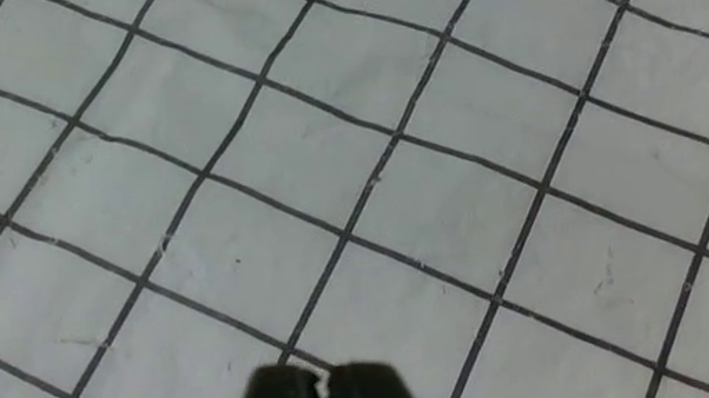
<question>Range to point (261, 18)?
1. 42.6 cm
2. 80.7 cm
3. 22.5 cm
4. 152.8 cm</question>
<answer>1.</answer>
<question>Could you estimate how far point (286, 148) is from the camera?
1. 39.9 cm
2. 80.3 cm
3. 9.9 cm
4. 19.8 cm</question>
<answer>1.</answer>
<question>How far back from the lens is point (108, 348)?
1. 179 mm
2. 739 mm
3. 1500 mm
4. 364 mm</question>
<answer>4.</answer>
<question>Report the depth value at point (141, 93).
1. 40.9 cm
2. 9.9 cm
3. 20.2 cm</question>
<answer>1.</answer>
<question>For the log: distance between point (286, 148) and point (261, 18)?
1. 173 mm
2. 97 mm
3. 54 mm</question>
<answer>3.</answer>
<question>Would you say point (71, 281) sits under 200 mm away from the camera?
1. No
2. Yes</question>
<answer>1.</answer>
